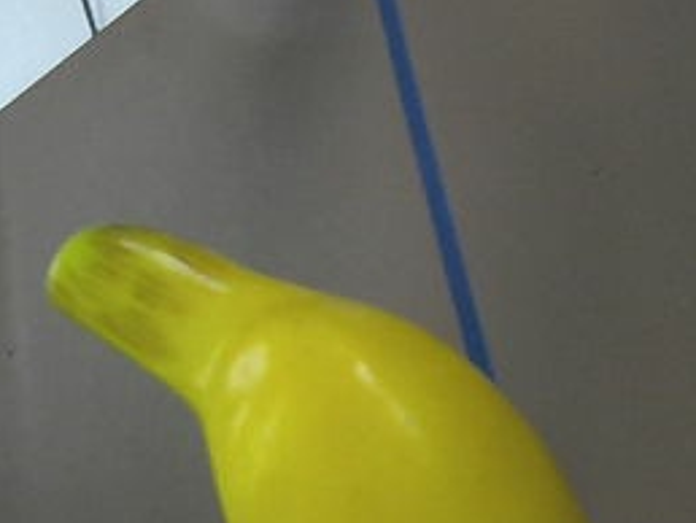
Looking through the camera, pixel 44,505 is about 647 millimetres away.
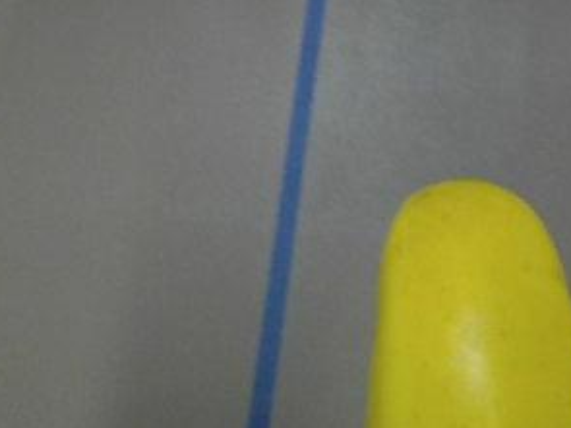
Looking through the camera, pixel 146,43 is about 485 millimetres away.
